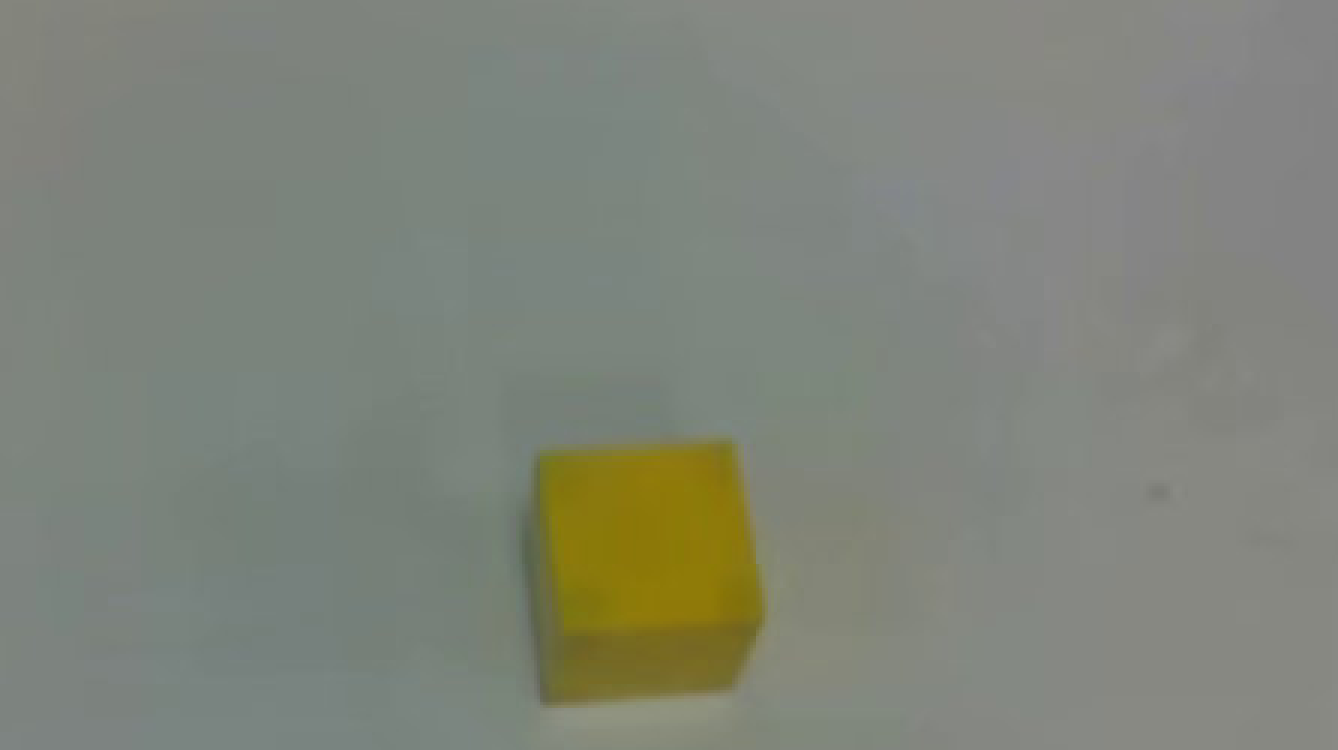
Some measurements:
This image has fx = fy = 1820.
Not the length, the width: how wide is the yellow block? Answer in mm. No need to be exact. 40
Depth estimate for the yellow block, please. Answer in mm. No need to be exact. 334
